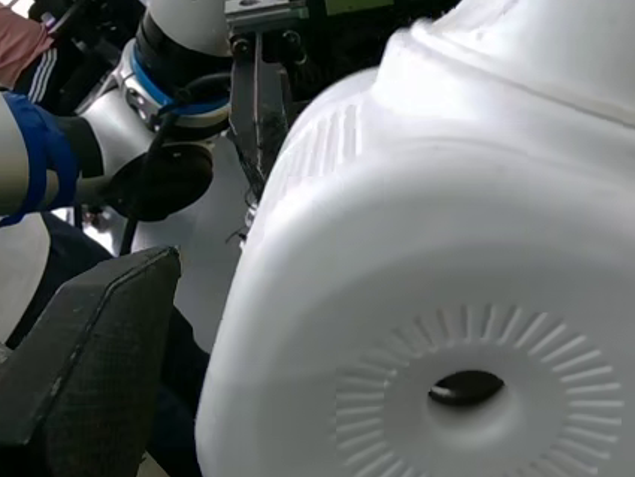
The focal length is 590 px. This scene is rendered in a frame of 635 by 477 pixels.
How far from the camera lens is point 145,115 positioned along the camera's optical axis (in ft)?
1.060

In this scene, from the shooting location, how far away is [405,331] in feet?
0.202

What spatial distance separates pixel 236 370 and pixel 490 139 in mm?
38

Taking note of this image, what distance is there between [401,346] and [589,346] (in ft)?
0.064

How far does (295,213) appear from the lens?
0.210ft

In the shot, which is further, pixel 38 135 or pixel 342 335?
pixel 38 135

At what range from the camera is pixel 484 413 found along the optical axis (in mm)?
70

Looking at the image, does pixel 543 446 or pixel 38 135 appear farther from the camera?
pixel 38 135

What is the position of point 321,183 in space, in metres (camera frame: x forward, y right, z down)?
(0.063, 0.000, -0.006)

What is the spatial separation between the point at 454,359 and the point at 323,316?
1.5 centimetres

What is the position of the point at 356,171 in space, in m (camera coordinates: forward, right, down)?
(0.061, 0.004, -0.007)

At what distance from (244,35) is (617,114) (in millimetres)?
132

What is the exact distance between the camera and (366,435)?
7.0cm

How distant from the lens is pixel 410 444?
7.0 cm

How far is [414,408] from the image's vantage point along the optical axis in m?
0.068

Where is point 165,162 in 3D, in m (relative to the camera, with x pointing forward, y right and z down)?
(0.346, -0.089, -0.045)

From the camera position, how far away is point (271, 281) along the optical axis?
2.57 inches

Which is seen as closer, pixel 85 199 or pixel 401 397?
pixel 401 397

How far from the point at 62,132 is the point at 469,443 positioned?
12.38 inches

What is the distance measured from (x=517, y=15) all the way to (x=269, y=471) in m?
0.059

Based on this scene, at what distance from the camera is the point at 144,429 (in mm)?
85
